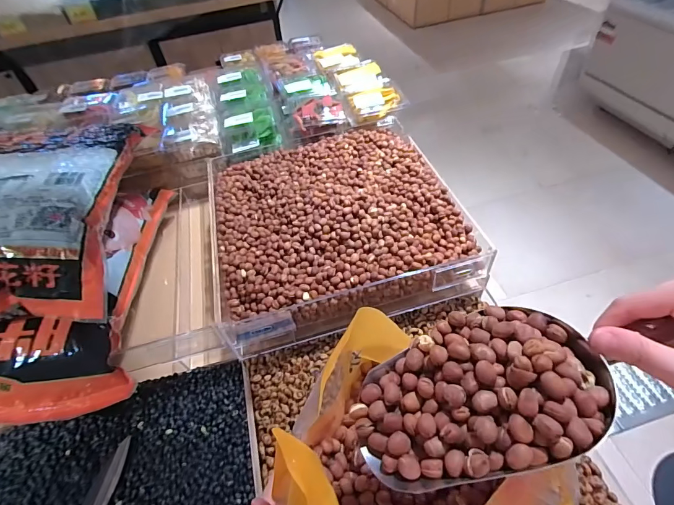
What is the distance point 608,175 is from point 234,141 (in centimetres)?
209.2

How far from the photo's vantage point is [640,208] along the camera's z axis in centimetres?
183.7

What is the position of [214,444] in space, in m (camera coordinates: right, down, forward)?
(-0.159, 0.249, 0.482)

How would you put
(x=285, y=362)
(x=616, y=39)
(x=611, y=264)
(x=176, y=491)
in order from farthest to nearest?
1. (x=616, y=39)
2. (x=611, y=264)
3. (x=285, y=362)
4. (x=176, y=491)

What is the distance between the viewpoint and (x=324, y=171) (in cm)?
67.4

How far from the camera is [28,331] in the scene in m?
0.45

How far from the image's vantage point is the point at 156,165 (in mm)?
753

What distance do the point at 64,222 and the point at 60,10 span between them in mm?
2339

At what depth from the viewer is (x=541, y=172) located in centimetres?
217.5

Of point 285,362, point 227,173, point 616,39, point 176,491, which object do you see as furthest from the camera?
point 616,39

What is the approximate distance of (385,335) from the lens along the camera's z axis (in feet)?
1.01

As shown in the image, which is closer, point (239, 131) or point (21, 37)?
point (239, 131)

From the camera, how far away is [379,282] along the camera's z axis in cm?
51.5

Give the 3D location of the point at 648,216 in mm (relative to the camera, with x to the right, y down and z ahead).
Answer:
(1538, -182, 1811)

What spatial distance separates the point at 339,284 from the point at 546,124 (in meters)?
2.48

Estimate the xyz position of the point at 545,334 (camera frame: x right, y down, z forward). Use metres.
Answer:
(0.135, 0.053, 0.239)

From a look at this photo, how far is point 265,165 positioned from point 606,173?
207.4 centimetres

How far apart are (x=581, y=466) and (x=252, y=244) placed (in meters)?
0.52

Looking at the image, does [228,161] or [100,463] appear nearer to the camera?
[100,463]

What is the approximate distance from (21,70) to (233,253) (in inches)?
94.18

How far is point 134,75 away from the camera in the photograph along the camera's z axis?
1.18 meters

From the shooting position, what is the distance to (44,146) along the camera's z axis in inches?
21.54

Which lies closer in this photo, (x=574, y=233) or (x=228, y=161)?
(x=228, y=161)
